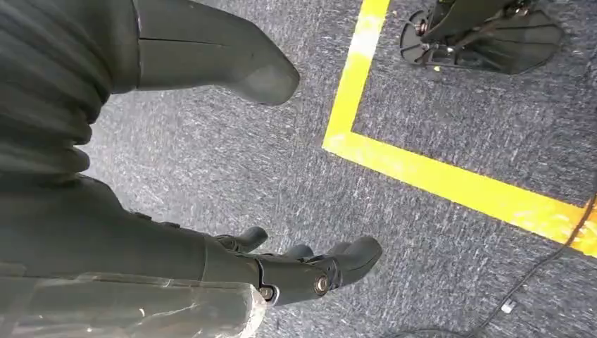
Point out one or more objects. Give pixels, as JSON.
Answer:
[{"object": "grey carpet", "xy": [450, 120]}]

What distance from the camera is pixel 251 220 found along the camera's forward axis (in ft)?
2.74
